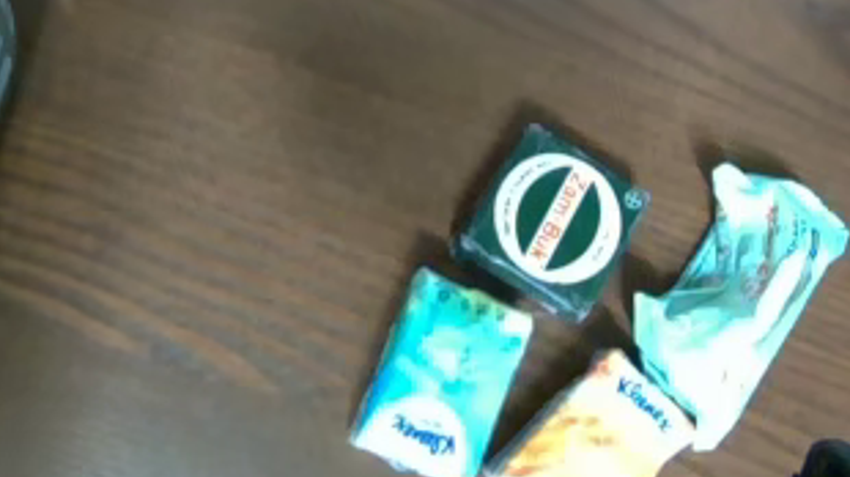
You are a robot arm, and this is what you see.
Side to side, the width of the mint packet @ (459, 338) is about 5.0 cm.
